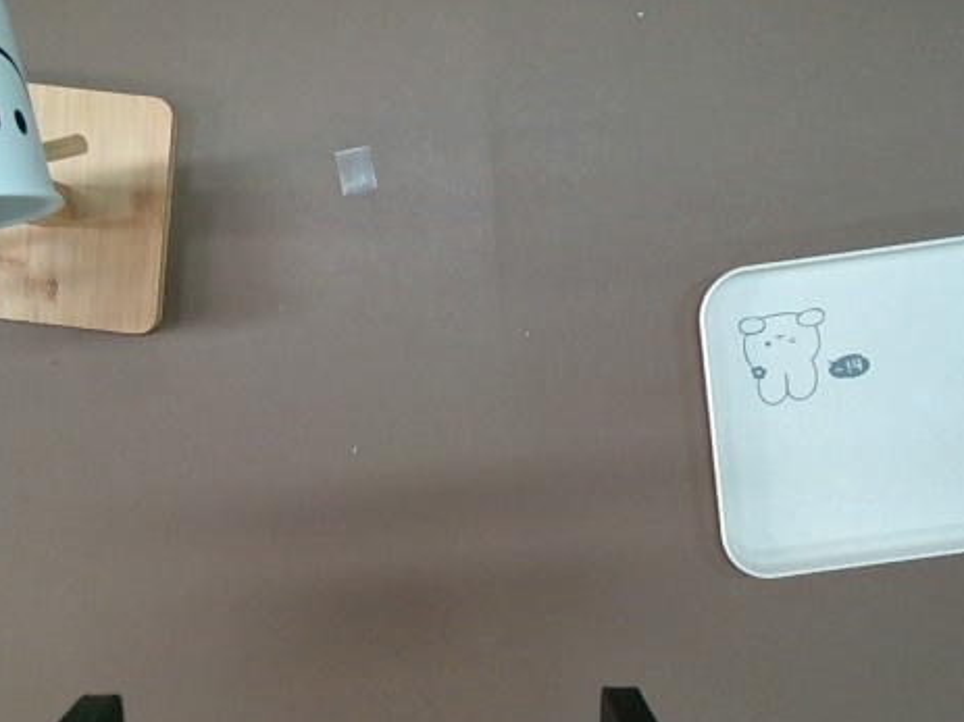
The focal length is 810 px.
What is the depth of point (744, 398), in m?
0.558
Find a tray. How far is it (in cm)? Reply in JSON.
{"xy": [896, 383], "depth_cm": 55.4}
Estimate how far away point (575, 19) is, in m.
0.537
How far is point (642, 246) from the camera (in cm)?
55.2
